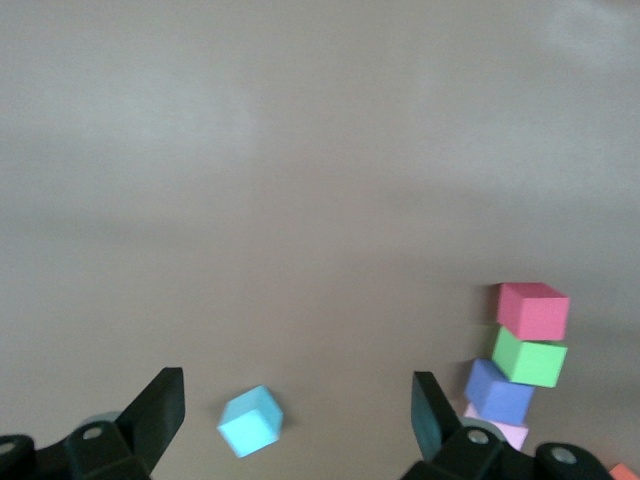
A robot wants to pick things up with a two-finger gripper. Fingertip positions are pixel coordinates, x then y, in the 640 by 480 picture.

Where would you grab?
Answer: [[222, 410], [280, 429]]

